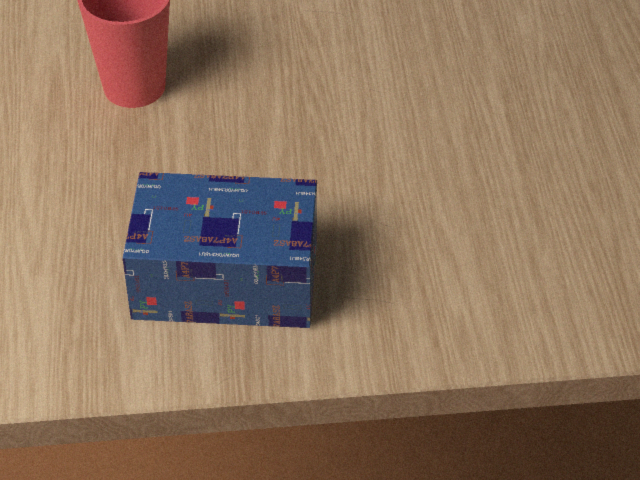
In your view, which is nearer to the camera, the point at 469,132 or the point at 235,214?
the point at 235,214

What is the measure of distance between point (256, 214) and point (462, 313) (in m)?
0.150

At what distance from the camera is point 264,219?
3.113 ft

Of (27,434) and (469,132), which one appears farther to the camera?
(469,132)

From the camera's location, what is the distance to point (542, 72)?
3.731 feet

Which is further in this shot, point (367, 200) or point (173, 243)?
point (367, 200)

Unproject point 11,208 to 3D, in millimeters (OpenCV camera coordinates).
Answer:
(-213, -22, 1038)

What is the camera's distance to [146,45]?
1061 mm

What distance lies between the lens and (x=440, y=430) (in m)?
2.039

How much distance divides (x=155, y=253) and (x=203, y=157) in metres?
0.160

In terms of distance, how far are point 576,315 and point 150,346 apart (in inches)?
10.86

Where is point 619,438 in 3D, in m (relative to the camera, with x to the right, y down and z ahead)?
(0.405, 0.268, 2.032)

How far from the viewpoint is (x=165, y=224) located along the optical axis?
946 mm

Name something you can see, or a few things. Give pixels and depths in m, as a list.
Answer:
- box [222,250]: 0.931 m

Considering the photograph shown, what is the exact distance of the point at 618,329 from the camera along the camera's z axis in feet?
3.177

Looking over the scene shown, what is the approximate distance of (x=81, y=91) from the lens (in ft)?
3.674

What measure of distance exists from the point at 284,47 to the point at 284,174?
13.8cm

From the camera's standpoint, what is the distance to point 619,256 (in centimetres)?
101.1
